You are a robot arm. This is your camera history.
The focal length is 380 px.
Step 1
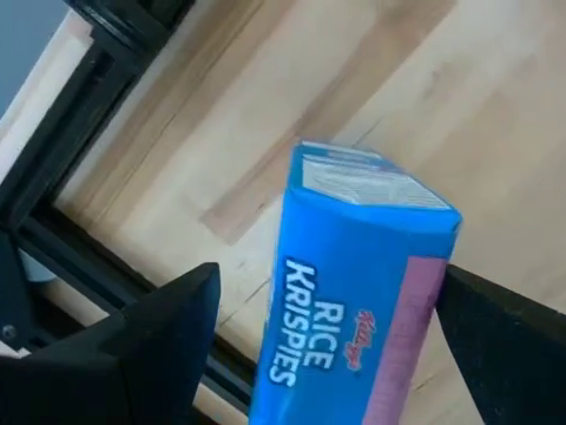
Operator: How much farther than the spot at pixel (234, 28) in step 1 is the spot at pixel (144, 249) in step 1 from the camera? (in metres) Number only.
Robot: 0.037
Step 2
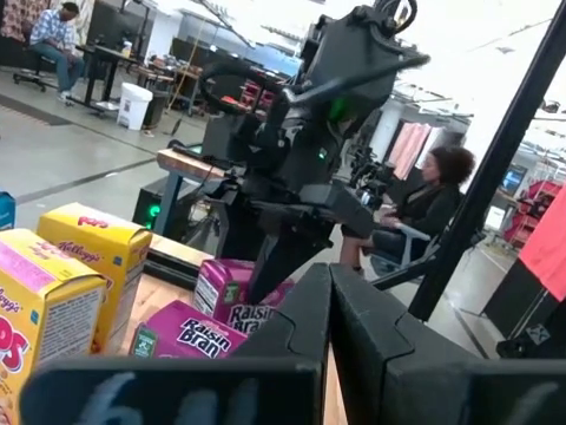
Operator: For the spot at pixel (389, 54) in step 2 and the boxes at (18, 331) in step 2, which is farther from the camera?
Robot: spot at pixel (389, 54) in step 2
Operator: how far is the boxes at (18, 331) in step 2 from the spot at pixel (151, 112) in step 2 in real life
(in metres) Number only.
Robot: 6.055
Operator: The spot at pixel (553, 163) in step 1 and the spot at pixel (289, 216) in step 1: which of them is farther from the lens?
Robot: spot at pixel (553, 163) in step 1
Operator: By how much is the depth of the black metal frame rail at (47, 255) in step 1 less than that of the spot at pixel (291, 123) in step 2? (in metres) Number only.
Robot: 0.111
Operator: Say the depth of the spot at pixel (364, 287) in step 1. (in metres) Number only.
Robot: 0.087
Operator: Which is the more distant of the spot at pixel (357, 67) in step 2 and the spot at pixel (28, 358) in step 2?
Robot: spot at pixel (357, 67) in step 2
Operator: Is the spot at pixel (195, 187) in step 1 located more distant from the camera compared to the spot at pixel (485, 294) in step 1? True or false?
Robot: True
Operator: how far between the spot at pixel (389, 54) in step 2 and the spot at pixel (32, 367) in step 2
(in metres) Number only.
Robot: 0.309
